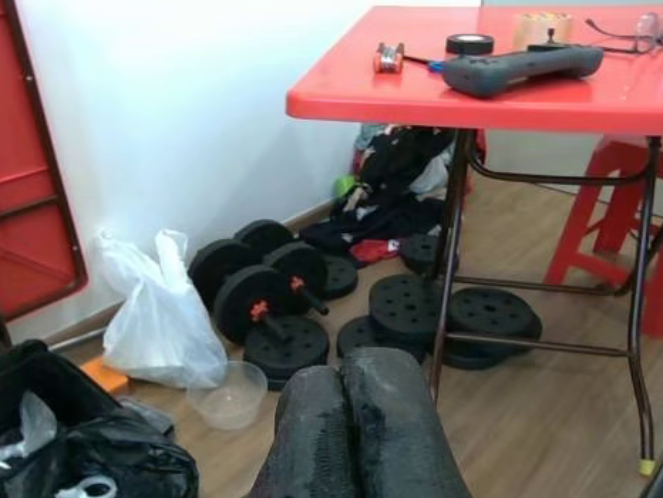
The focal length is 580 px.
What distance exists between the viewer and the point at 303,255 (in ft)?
4.739

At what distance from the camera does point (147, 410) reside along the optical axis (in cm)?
116.8

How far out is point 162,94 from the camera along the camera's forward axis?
1384mm

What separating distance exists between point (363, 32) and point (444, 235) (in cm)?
44.7

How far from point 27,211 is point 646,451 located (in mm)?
1289

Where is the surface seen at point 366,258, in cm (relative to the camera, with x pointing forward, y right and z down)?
(173.0, 10.4, 3.1)

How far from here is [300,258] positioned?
1.441 m

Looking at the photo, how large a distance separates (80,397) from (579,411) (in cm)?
98.6

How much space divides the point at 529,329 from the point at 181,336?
0.782 m

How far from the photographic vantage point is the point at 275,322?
52.08 inches

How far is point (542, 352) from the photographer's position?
4.516ft

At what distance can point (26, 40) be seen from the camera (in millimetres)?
1128

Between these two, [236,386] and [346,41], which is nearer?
[346,41]

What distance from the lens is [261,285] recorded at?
4.444 ft

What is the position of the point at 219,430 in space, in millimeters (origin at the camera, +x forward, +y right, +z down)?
(1179, -232, 379)

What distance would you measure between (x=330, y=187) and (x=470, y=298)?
72.4 cm

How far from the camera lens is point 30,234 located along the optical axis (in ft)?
3.824

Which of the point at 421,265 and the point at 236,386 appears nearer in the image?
the point at 236,386

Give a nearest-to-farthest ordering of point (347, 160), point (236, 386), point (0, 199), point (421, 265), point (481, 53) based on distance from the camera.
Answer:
1. point (481, 53)
2. point (0, 199)
3. point (236, 386)
4. point (421, 265)
5. point (347, 160)

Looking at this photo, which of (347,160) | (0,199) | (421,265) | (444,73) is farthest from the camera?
(347,160)

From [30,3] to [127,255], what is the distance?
1.725 feet

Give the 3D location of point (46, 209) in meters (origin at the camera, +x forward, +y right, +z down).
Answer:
(1.173, -0.584, -0.079)

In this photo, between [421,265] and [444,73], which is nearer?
[444,73]
